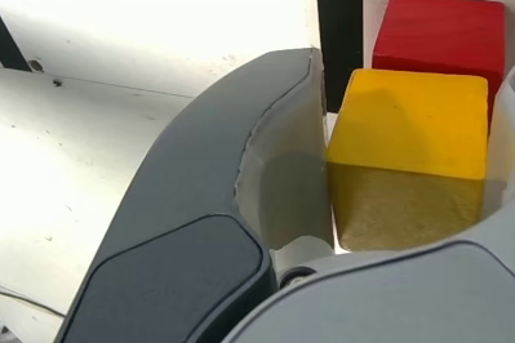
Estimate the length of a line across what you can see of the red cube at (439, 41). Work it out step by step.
Real size: about 4.1 cm
Opposite edges: (382, 22), (503, 62)
Apparent size = sqrt((503 - 382)^2 + (62 - 22)^2) = 127 px
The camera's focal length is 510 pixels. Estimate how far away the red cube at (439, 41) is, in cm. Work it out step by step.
Depth = focal length * real size / apparent size = 510 * 4.1 / 127 = 16.5 cm
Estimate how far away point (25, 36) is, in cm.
26.0
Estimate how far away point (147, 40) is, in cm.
23.6
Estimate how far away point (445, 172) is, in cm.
11.4
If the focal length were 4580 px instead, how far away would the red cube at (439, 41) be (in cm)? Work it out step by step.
Depth = focal length * real size / apparent size = 4580 * 4.1 / 127 = 147.9 cm
